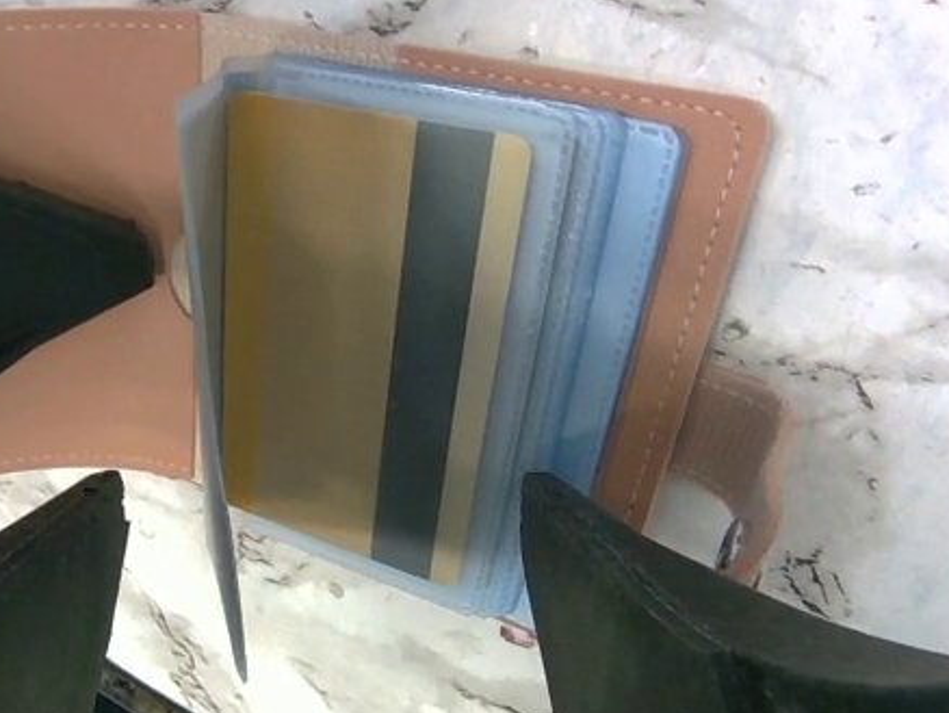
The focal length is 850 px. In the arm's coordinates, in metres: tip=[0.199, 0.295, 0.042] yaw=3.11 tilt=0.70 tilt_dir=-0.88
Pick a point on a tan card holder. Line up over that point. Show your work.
Tan card holder: at (68, 107)
Going straight down, the gripper lands at: (363, 458)
Offset right in the picture ≈ -0.056 m
Offset up in the picture ≈ 0.063 m
Picture right, in the arm's axes = (cos(yaw), sin(yaw)) = (cos(3.11), sin(3.11)) = (-1.000, 0.032)
Picture up, in the arm's axes = (-sin(yaw), cos(yaw)) = (-0.032, -1.000)
Move = offset right × picture right + offset up × picture up = -0.056 × (-1.000, 0.032) + 0.063 × (-0.032, -1.000) = (0.054, -0.065) m
New position = tip + move = (0.199, 0.295) + (0.054, -0.065) = (0.253, 0.230) m
Distance to move = √(0.054² + (-0.065)²) = 0.085 m
Lined up to begin with (within 0.02 m)? 0.085 ≥ 0.02, so no
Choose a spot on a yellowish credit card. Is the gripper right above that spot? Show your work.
Yellowish credit card: at (369, 321)
Going straight down, the gripper lands at: (363, 458)
Offset right in the picture ≈ 0.002 m
Offset up in the picture ≈ 0.027 m
Picture right, in the arm's axes = (cos(yaw), sin(yaw)) = (cos(3.11), sin(3.11)) = (-1.000, 0.032)
Picture up, in the arm's axes = (-sin(yaw), cos(yaw)) = (-0.032, -1.000)
Move = offset right × picture right + offset up × picture up = 0.002 × (-1.000, 0.032) + 0.027 × (-0.032, -1.000) = (-0.003, -0.027) m
New position = tip + move = (0.199, 0.295) + (-0.003, -0.027) = (0.196, 0.268) m
Distance to move = √((-0.003)² + (-0.027)²) = 0.027 m
Lined up (within 0.02 m)? 0.027 ≥ 0.02, so no
